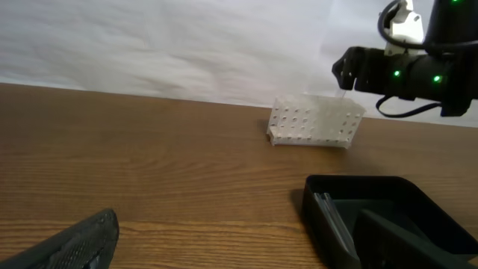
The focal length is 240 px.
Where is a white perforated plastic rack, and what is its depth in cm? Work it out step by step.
Pixel: (314, 120)
Endpoints: (269, 119), (359, 122)
Apparent size = √((359 − 269)² + (122 − 119)²) = 90 px
True size ≈ 18.5 cm
Distance = focal length × true size / apparent size = 240 × 18.5 / 90 = 49.3 cm
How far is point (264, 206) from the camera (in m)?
0.351
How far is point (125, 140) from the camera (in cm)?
44.4
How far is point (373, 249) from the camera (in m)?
0.079
